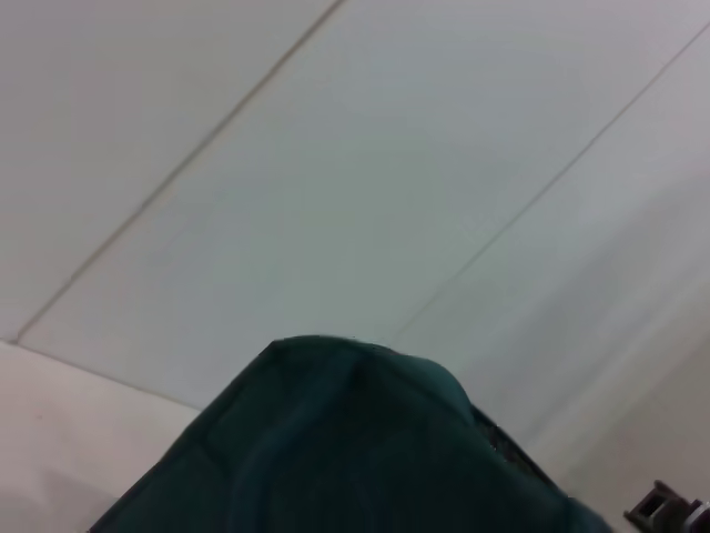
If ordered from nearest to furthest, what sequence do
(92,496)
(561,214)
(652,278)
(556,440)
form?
(92,496) < (561,214) < (652,278) < (556,440)

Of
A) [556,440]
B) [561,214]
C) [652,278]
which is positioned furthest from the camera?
[556,440]

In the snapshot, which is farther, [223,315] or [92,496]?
[223,315]

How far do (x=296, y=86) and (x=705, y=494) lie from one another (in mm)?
1395

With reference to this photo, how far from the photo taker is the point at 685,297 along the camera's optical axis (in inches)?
48.34

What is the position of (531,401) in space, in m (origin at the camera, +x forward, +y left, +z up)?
(1.102, -0.299, -0.214)

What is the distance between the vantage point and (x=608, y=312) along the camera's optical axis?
1.054 m

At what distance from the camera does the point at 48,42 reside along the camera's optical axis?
0.349 meters

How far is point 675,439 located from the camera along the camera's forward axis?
4.855ft

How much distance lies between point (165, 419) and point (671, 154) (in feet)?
2.169

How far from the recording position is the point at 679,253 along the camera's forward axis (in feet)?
3.508

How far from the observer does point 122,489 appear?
0.438 meters

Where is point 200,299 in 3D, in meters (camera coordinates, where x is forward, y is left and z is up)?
(0.527, 0.115, -0.023)

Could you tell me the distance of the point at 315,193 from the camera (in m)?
0.521

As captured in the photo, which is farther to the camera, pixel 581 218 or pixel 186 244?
pixel 581 218

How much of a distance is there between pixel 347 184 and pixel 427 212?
113mm

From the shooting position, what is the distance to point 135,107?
0.394 metres

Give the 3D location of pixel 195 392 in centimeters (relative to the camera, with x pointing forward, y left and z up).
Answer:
(60.0, 13.4, -10.9)

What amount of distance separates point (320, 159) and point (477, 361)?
0.481 meters

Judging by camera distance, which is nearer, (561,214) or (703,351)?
(561,214)

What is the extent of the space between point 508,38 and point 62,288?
0.374m

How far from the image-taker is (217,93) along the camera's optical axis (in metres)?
0.418

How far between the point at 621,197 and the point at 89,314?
0.631 meters
